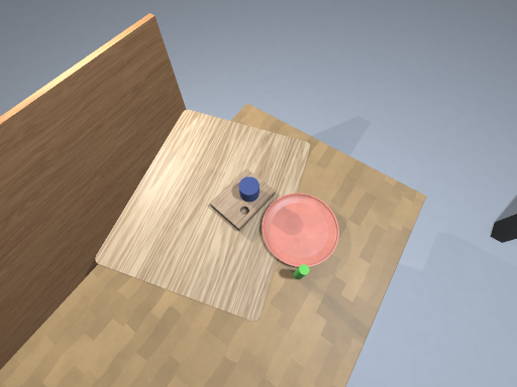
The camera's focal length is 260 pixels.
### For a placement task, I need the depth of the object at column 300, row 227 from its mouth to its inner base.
about 0.4 inches

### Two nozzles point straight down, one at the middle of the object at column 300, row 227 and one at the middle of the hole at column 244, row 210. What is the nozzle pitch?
about 5.4 inches

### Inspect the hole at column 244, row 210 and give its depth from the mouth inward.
about 0.7 inches

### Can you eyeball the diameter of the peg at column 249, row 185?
about 1.9 inches

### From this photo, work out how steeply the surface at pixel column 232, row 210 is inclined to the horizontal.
about 0 degrees

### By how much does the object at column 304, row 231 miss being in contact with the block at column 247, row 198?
about 0.5 inches

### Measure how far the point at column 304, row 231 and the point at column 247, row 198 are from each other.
about 6.2 inches

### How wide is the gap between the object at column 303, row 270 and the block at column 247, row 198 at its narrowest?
about 6.2 inches

